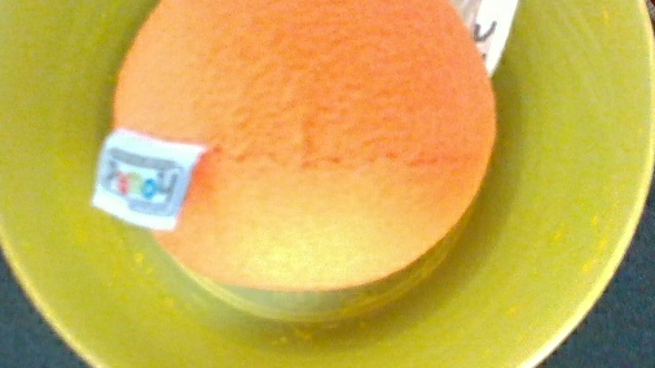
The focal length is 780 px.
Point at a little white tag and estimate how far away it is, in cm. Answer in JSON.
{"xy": [146, 178], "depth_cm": 12.8}
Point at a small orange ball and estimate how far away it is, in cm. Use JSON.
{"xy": [304, 130], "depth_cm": 12.3}
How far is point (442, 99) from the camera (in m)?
0.13
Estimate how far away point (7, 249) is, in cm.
13.8
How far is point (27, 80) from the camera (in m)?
0.15
